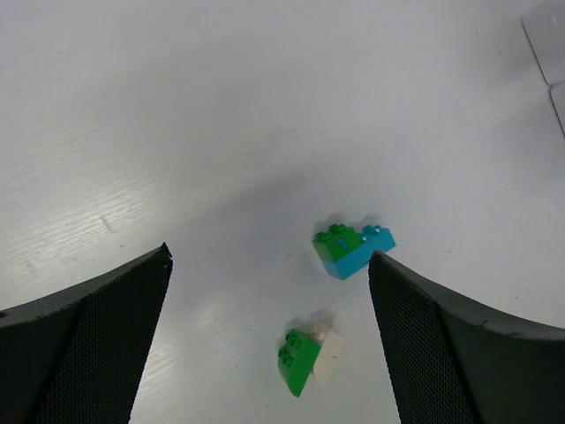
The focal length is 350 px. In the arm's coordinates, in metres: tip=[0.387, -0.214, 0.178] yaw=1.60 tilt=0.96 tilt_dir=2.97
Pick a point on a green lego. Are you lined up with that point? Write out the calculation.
Green lego: at (298, 352)
Spot straight below the gripper: (227, 242)
Offset right in the picture ~ 0.060 m
Offset up in the picture ~ -0.095 m
Picture right, in the arm's axes = (cos(yaw), sin(yaw)) = (cos(1.60), sin(1.60)) = (-0.029, 1.000)
Picture up, in the arm's axes = (-sin(yaw), cos(yaw)) = (-1.000, -0.029)
Move = offset right * picture right + offset up * picture up = 0.060 * (-0.029, 1.000) + (-0.095) * (-1.000, -0.029) = (0.093, 0.063) m
Target = tip + move = (0.387, -0.214) + (0.093, 0.063) = (0.480, -0.151) m
Length of the move = sqrt(0.093**2 + 0.063**2) = 0.112 m
Lined up (within 0.02 m)? 0.112 >= 0.02, so no
